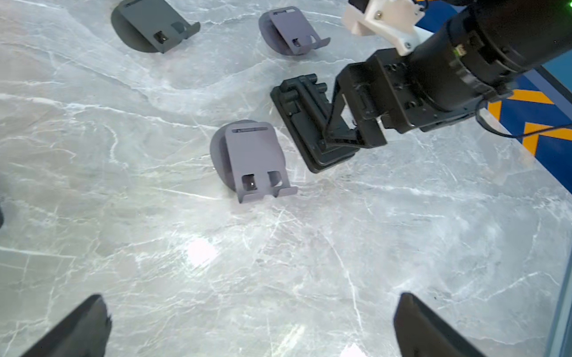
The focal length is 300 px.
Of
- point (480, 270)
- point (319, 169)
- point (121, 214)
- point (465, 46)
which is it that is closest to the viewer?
point (465, 46)

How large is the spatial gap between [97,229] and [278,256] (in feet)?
0.535

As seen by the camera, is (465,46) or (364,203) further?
(364,203)

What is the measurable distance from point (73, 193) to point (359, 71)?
26.5 centimetres

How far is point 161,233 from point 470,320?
0.333m

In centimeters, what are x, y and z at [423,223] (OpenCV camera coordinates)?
(16.2, 4.8, 38.5)

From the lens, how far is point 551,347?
15.62 inches

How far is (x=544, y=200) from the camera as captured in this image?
0.497m

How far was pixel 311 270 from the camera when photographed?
0.305 meters

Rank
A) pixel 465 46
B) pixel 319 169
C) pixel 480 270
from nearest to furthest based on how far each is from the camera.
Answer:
1. pixel 465 46
2. pixel 319 169
3. pixel 480 270

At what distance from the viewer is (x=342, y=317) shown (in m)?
0.301

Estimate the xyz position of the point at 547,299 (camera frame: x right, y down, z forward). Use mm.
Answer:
(314, 134, 419)

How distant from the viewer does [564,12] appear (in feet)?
0.555

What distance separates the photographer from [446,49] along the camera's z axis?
8.65 inches

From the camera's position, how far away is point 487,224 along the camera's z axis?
1.404ft

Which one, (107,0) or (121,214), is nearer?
(121,214)

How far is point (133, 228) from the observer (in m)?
0.251

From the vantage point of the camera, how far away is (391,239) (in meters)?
0.357

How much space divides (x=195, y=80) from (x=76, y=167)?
15.2 cm

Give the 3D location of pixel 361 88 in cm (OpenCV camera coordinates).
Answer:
(6.2, -7.2, 25.2)

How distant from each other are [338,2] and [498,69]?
37.1 cm

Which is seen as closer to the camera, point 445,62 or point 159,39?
point 445,62
